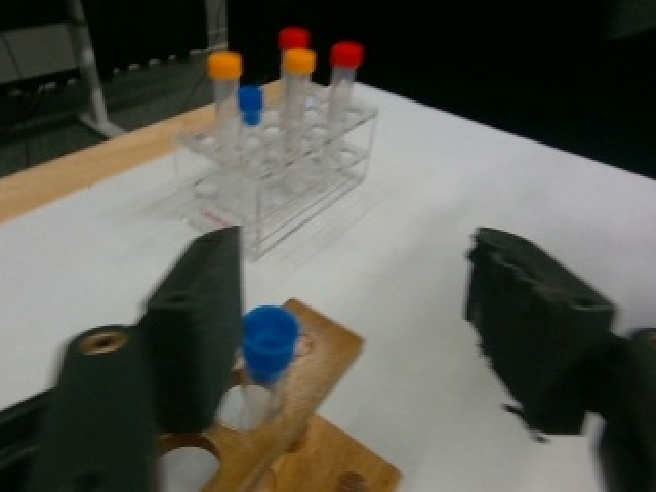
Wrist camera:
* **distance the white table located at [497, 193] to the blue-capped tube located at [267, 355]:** 37.0 centimeters.
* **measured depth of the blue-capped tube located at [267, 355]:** 11.8 centimeters.
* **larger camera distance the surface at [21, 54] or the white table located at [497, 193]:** The surface at [21, 54].
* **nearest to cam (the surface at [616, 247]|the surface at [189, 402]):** The surface at [189, 402].
